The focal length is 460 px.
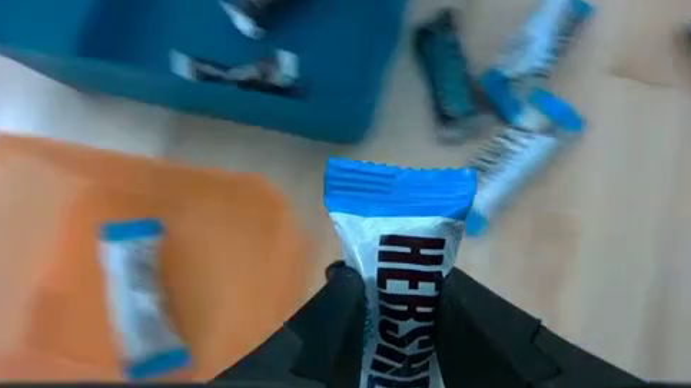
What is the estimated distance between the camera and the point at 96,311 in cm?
28.6

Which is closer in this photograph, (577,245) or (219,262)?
(577,245)

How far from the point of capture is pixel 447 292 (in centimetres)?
9.1

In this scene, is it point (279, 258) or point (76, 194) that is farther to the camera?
point (76, 194)

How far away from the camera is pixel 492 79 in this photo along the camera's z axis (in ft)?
0.885

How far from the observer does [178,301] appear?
0.917 ft

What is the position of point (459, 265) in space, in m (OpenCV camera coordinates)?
(0.065, 0.041, 0.260)

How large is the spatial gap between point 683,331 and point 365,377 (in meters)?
0.220

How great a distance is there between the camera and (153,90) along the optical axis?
283 millimetres

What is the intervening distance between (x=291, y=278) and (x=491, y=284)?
114 mm

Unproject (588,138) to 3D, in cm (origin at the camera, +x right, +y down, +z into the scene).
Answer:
(14.3, -3.3, 26.8)

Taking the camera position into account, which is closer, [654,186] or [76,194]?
[654,186]

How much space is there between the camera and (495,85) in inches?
10.62

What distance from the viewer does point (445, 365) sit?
0.302ft

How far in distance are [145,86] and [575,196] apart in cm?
25.8

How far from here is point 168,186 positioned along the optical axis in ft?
0.931

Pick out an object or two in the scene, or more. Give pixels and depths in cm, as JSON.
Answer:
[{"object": "orange tray", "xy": [23, 229], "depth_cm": 29.9}, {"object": "blue-and-white candy", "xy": [398, 222], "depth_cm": 9.4}]

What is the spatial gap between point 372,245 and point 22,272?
0.293 m
